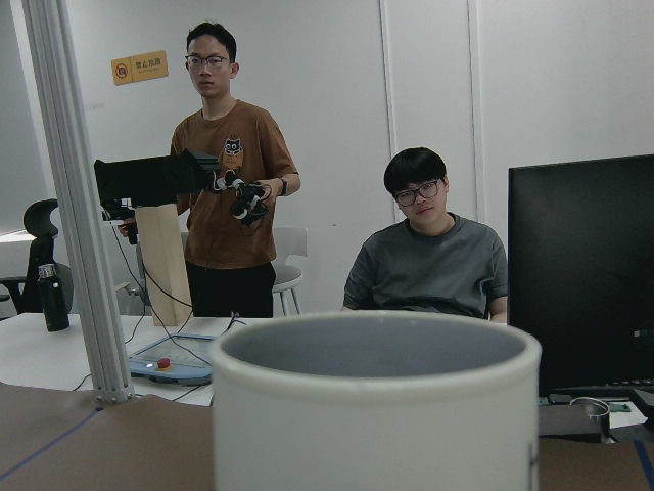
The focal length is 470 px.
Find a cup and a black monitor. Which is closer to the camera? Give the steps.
Cup: at (380, 401), depth ≈ 10.2 cm
Black monitor: at (579, 215), depth ≈ 61.1 cm
Comparison: 10.2 < 61.1
Answer: cup
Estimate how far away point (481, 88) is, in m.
2.304
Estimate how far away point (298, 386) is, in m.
0.104
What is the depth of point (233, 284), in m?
1.911
